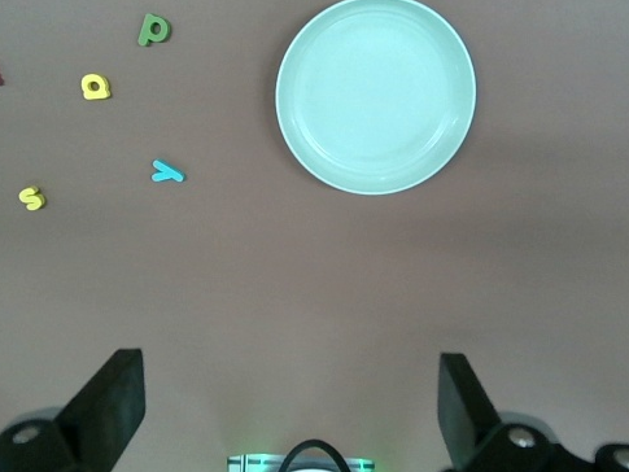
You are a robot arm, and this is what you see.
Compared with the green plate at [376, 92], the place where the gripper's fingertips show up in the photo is lower.
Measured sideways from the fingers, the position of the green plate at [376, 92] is 0.06 m to the right.
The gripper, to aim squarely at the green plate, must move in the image up.
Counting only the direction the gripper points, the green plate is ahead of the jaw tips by 0.37 m.
